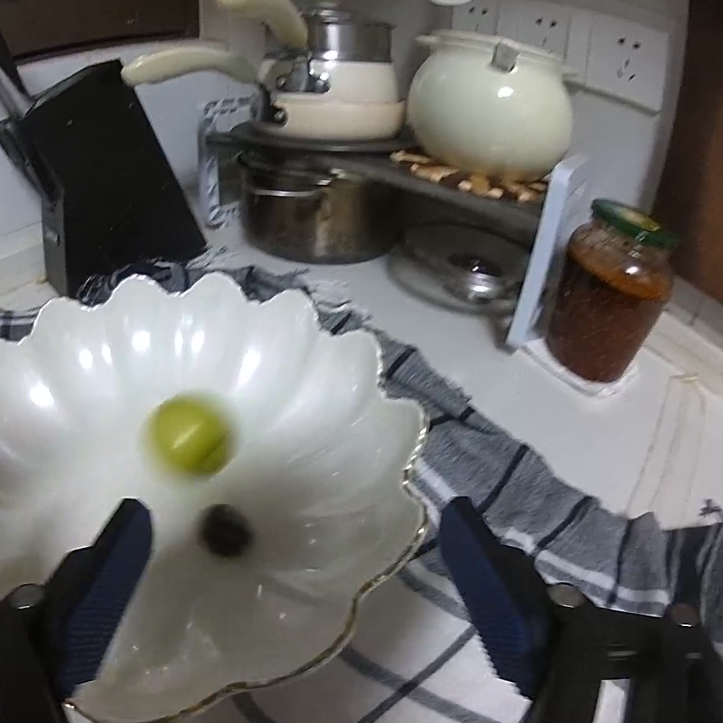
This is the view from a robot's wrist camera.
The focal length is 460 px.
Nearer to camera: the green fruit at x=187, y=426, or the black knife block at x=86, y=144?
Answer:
green fruit
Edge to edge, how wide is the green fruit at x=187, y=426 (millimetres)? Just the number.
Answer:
45
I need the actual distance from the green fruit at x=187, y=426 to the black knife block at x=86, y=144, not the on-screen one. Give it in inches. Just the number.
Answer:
11.0
